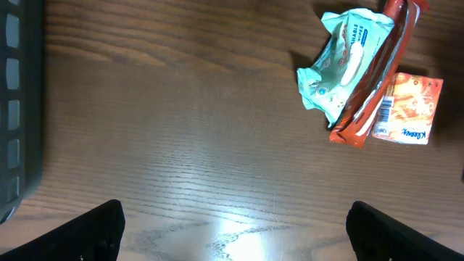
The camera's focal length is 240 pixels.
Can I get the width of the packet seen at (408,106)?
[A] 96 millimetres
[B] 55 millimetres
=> [B] 55 millimetres
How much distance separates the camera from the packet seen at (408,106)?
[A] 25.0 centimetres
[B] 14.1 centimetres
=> [A] 25.0 centimetres
